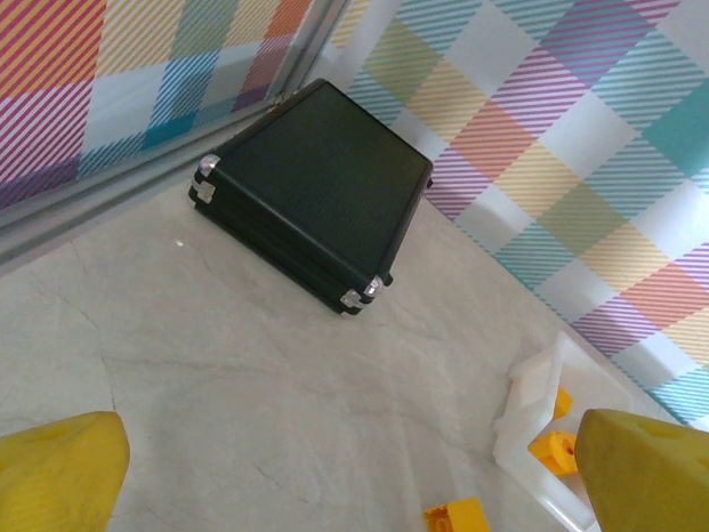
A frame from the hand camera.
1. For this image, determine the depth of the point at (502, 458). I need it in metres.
0.424
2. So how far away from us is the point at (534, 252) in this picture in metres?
0.710
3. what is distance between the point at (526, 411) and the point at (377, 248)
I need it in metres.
0.219
